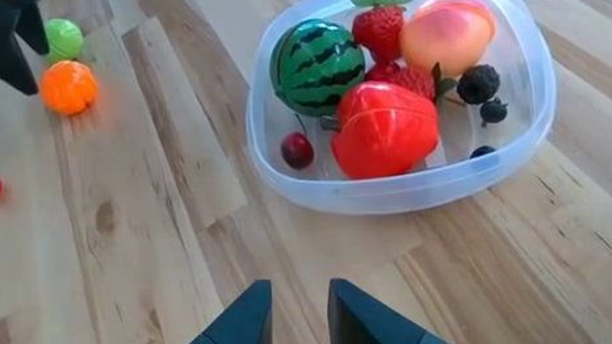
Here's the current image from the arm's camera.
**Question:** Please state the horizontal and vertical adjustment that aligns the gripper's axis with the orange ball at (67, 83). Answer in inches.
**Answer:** Left 8.0 inches, up 1.6 inches

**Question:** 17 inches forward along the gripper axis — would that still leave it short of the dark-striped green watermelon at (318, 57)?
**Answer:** No

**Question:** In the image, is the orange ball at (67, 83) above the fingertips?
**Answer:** Yes

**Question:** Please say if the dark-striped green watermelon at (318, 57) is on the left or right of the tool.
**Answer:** Right

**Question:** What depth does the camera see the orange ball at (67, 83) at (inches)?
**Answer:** ~16.3 inches

